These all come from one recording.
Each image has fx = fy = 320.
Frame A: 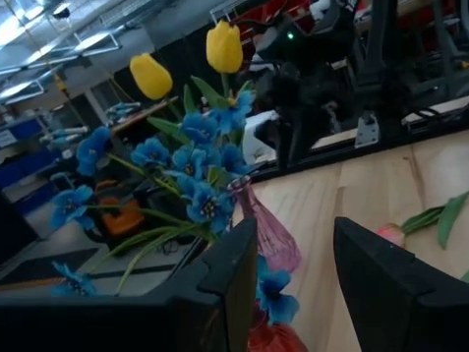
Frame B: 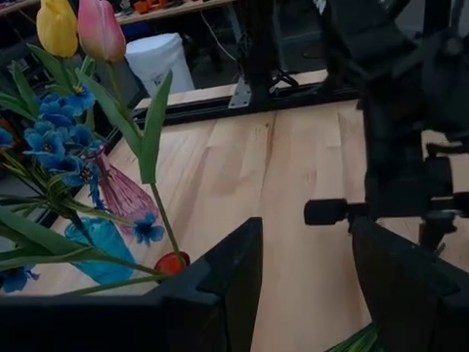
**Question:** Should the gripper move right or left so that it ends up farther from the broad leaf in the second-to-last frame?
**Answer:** left

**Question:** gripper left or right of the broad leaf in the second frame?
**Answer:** right

